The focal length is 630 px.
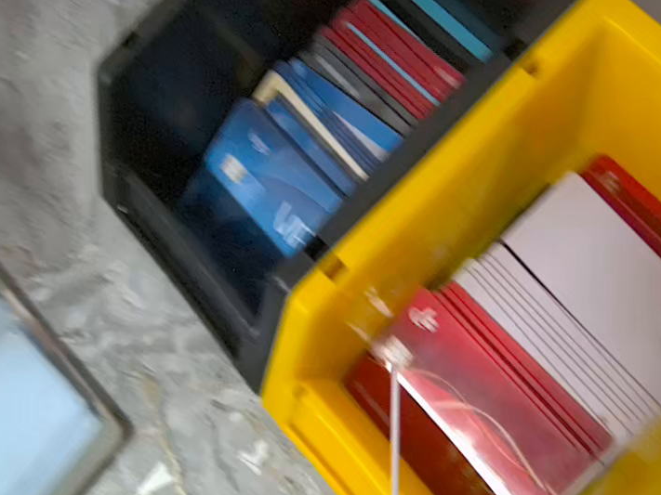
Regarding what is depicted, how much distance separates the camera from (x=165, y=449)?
0.938 ft

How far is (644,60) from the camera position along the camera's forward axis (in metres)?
0.194

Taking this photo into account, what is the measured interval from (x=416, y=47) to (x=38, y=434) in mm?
237

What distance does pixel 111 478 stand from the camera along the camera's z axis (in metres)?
0.289

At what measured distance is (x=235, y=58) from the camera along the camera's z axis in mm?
283

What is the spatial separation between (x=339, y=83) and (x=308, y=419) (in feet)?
0.460

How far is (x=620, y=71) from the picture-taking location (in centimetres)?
20.8

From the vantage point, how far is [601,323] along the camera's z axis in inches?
8.95

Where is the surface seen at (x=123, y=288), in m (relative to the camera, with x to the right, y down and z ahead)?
(-0.101, 0.021, 0.316)

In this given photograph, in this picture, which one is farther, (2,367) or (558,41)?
(2,367)

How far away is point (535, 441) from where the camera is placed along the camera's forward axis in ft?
0.735

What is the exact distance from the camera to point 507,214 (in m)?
0.252

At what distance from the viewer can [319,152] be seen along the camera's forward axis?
0.280 meters

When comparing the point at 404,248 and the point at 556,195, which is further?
the point at 556,195

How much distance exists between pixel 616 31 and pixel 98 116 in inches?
7.69

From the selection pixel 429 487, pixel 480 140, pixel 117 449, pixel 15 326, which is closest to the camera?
pixel 480 140

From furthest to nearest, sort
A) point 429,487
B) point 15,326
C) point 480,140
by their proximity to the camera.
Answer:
point 15,326 > point 429,487 > point 480,140

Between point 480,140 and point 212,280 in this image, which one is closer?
point 480,140

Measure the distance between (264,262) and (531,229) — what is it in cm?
11.8

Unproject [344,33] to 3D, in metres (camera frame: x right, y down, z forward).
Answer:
(0.007, -0.089, 0.293)

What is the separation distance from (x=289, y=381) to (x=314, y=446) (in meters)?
0.028

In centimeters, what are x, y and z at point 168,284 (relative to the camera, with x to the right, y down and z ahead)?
(-7.7, 1.8, 31.0)

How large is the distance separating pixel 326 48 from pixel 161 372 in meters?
0.160
